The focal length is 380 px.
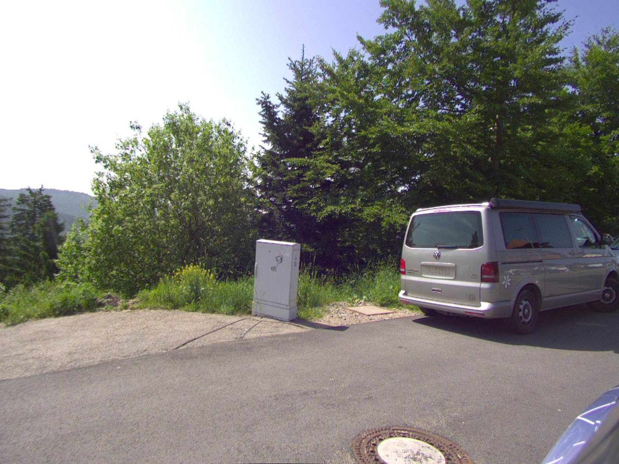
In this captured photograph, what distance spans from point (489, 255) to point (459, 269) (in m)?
0.47

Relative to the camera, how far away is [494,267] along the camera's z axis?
5.74 metres

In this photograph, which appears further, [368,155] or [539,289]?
[368,155]

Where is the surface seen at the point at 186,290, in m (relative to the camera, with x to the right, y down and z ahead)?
(-2.53, 1.16, 7.73)

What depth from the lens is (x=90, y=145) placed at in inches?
482

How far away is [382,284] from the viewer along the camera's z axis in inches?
351

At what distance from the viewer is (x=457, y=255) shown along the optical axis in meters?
6.06

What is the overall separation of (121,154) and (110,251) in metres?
2.90

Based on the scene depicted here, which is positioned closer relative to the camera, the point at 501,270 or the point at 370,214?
the point at 501,270

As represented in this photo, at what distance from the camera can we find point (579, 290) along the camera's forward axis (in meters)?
6.87

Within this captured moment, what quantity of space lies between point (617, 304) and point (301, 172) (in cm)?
851

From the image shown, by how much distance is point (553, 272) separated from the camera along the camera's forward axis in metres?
6.42

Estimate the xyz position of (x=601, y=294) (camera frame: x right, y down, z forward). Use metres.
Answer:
(5.32, 1.10, 7.46)

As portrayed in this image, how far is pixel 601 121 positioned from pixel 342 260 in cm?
1193

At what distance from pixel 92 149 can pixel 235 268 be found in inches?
253

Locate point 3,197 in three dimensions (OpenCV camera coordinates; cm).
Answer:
(-4145, -448, 4900)

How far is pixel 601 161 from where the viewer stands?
15090 millimetres

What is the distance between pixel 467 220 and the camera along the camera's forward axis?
598 cm

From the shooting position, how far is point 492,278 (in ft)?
18.9

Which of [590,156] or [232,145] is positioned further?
[590,156]

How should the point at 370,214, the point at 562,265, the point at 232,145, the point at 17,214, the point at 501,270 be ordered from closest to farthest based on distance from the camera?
the point at 501,270
the point at 562,265
the point at 370,214
the point at 232,145
the point at 17,214

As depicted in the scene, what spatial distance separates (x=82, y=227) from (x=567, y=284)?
1225 centimetres

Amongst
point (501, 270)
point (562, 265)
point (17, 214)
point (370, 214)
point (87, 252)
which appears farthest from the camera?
point (17, 214)
